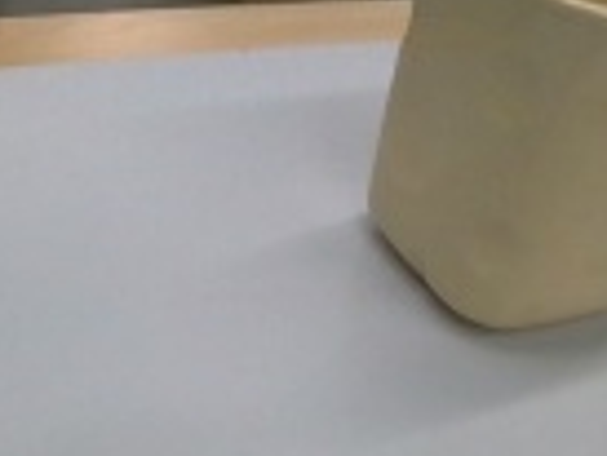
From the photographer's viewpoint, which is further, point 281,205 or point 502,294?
point 281,205

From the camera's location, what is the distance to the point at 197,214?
334mm

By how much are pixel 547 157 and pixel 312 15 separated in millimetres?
316

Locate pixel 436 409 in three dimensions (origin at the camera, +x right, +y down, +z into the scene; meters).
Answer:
(0.038, 0.052, 0.274)

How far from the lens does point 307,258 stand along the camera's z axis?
0.324 m

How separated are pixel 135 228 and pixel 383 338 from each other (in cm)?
9.1

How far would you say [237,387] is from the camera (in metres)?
0.268

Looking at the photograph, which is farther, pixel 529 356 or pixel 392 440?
pixel 529 356

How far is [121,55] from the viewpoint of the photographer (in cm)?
47.2

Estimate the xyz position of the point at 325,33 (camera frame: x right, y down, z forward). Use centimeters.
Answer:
(1.2, -10.7, 53.9)

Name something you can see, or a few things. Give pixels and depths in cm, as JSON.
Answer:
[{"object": "cup", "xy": [556, 112], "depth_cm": 25.6}]

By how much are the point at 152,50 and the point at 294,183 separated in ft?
0.515

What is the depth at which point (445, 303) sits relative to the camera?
0.305m

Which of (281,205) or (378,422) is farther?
(281,205)

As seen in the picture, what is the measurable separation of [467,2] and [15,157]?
0.558 ft

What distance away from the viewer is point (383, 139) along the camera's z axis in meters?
0.318

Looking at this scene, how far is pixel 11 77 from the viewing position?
391mm

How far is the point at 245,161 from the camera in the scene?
14.54 inches
